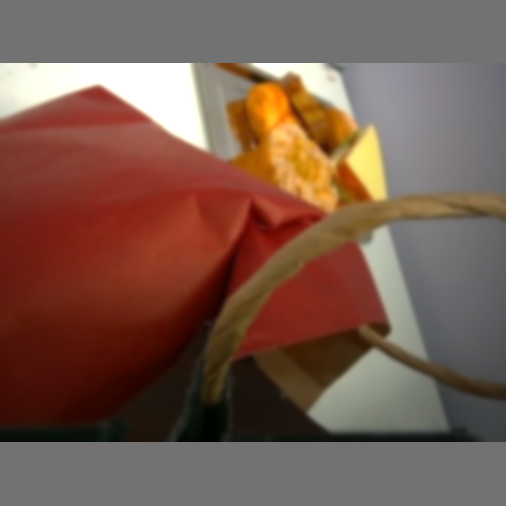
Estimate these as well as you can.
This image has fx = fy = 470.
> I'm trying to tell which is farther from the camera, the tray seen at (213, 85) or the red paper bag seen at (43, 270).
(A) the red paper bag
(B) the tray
B
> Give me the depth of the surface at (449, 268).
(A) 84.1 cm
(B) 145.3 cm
A
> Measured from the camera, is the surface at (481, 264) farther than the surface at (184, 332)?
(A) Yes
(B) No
A
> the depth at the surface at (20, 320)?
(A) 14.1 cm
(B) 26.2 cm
A
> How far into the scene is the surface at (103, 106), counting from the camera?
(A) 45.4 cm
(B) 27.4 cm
B
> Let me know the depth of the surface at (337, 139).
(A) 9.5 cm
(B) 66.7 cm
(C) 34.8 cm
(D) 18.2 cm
B
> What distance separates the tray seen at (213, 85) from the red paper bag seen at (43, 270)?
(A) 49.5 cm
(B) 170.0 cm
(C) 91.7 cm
A
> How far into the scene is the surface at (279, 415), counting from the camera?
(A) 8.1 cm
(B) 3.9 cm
A
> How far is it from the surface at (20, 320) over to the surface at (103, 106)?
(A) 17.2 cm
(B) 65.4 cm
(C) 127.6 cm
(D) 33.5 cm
A
